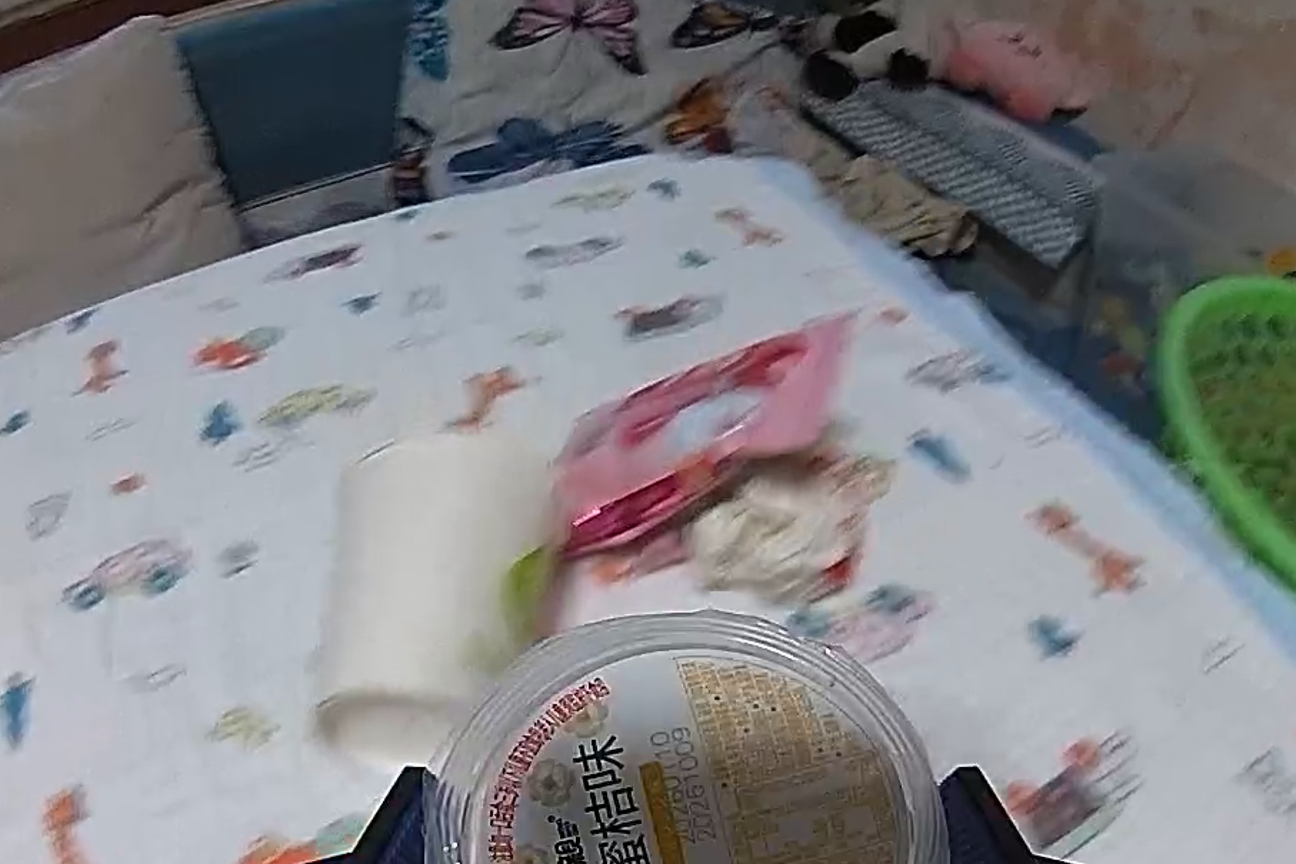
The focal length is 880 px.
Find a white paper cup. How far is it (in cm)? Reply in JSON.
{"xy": [445, 523], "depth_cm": 23.4}
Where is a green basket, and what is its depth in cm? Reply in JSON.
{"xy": [1286, 382], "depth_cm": 45.4}
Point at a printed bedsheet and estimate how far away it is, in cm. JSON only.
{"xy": [56, 561], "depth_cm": 29.1}
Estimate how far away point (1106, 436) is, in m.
0.371
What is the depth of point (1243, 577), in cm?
31.0
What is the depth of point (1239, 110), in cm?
87.0
